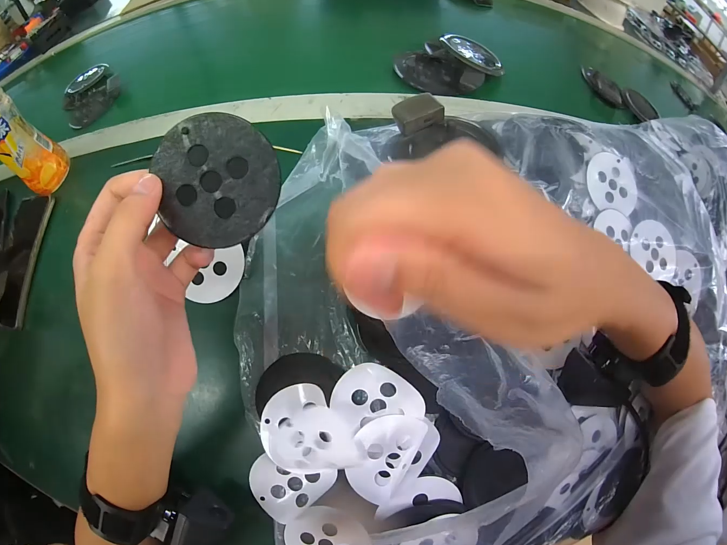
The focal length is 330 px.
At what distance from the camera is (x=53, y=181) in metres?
0.252

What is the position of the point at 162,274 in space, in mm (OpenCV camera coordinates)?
(-109, 2, 158)

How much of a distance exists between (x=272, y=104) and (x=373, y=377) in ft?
0.902

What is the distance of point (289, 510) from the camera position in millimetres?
177

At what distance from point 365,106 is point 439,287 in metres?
0.271

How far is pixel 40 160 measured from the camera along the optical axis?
0.222m

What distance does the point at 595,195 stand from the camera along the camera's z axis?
0.792ft

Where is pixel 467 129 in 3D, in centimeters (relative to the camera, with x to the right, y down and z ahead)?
(9.4, -12.2, 26.2)

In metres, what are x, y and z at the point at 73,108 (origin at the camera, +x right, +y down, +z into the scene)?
(-0.424, -0.249, 0.312)

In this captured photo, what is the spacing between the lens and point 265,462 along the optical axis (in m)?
0.188

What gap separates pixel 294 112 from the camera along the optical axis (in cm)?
29.7

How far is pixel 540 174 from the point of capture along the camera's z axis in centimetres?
23.8

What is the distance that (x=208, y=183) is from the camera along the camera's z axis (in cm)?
13.5

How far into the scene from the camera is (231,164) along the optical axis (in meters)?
0.134

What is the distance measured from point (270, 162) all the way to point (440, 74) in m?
0.293
